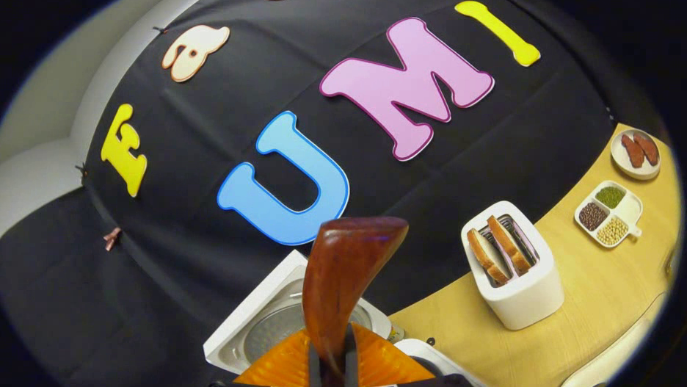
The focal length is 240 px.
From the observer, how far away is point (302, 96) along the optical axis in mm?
518

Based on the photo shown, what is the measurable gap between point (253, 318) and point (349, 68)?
0.572 metres

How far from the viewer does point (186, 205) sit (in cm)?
61.2

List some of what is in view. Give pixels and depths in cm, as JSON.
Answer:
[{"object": "wooden spoon", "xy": [343, 280], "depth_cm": 8.3}]

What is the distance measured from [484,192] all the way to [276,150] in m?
0.534

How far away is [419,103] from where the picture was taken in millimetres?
482

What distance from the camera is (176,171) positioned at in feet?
1.934

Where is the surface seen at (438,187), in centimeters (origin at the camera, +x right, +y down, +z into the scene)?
(23.1, -2.1, 53.8)

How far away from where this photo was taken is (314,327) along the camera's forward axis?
0.287ft

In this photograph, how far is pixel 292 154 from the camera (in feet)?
1.824

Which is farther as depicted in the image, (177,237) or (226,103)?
(177,237)

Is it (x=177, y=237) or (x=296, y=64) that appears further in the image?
(x=177, y=237)

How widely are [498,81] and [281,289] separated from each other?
67.3cm

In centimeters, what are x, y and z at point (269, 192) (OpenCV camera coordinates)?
(-19.3, -0.5, 58.9)

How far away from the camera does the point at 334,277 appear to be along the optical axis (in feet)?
0.272

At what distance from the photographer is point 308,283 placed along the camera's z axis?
0.281ft

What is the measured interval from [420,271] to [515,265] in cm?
39.3

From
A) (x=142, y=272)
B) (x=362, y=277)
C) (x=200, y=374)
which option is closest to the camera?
(x=362, y=277)
